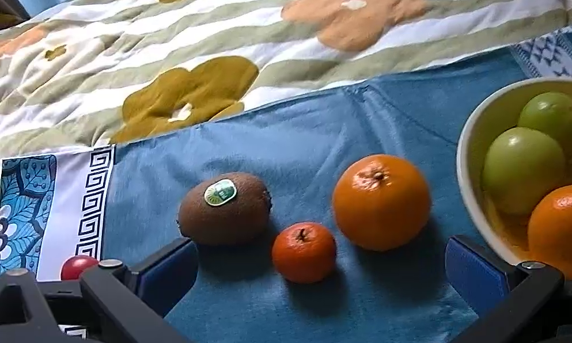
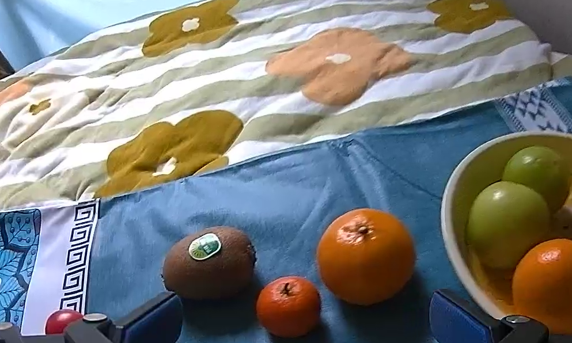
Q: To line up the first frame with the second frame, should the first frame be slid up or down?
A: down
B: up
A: A
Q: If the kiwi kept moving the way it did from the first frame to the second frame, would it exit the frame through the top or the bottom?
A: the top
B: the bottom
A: B
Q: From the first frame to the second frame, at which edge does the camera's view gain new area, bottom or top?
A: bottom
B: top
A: B
